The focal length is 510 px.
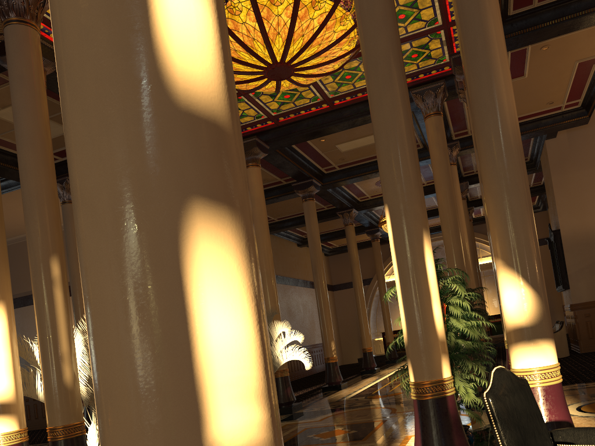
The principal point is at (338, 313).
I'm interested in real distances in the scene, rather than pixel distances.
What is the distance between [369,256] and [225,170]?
26134 millimetres

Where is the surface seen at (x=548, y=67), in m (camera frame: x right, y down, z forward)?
(4.25, -5.02, 10.33)

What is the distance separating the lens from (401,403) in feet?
30.8

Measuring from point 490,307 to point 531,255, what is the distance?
21.8 meters

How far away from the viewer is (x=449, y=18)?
26.5 feet

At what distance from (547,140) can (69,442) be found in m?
13.5

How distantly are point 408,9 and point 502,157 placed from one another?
200 inches

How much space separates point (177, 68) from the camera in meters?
0.92

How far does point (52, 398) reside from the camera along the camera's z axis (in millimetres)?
5304

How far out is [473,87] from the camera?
4.07 m

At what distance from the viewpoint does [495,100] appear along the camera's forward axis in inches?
156

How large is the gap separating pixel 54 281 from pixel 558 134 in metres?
13.1

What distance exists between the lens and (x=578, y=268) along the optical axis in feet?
44.6

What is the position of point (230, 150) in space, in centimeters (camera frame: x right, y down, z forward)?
(-21, -32, 99)

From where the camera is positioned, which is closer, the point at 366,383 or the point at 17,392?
the point at 17,392

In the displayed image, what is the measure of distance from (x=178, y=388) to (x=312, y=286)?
23.6 m

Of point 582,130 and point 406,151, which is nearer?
point 406,151

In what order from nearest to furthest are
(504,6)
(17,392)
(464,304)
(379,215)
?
(464,304), (17,392), (504,6), (379,215)

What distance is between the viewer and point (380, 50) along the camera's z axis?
4.25m

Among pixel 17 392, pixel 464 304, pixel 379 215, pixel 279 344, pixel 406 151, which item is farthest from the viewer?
pixel 379 215

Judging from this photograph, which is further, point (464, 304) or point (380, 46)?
point (464, 304)

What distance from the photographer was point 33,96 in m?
5.52

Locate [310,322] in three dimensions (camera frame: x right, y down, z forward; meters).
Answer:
(-1.23, 0.45, 23.43)
